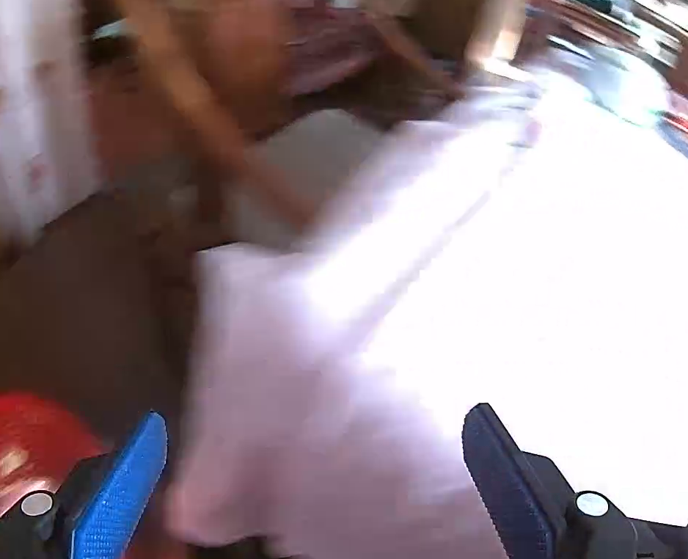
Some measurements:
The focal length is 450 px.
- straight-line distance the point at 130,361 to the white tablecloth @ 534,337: 40.5in
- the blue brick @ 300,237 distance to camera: Not in view
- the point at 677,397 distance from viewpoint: 8.6in
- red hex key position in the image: Not found
